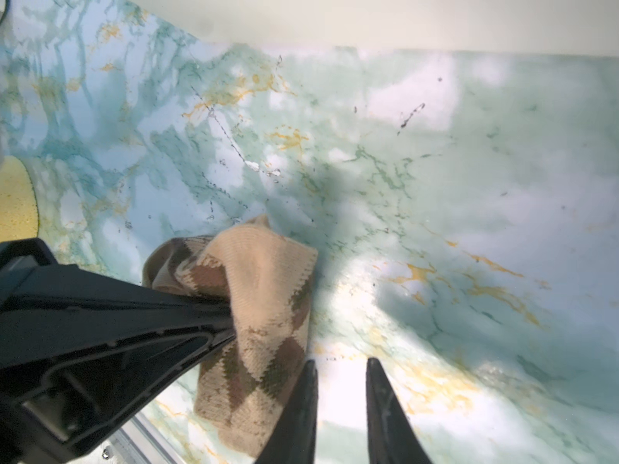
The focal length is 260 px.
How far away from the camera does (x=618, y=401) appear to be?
0.260 feet

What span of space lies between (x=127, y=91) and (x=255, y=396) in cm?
21.7

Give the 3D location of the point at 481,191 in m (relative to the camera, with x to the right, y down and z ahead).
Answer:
(0.067, -0.015, 0.093)

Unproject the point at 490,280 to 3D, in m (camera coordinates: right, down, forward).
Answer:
(0.072, 0.018, 0.096)

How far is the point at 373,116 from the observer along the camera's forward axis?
0.366ft

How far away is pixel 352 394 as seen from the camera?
0.137m

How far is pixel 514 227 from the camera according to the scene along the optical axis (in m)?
0.089

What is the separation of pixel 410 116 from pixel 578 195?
0.212 ft

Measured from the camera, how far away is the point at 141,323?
11.5cm

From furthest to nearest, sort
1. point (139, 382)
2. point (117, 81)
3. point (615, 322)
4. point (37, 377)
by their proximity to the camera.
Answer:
1. point (117, 81)
2. point (139, 382)
3. point (37, 377)
4. point (615, 322)

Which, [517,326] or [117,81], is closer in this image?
[517,326]

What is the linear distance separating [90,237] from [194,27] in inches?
8.58

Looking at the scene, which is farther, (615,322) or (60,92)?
(60,92)

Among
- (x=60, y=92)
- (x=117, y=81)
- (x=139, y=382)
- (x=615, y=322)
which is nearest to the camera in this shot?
(x=615, y=322)

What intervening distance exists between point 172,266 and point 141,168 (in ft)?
0.369

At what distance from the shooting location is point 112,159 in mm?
229

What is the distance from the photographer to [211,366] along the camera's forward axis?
5.32 inches

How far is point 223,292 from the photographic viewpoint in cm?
12.7

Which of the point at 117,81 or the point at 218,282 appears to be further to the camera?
the point at 117,81

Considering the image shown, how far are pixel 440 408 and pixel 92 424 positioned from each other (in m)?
0.148

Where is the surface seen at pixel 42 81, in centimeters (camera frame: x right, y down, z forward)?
(-24.9, -13.3, 27.5)

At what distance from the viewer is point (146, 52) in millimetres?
189

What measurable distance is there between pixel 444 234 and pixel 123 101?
0.241 m
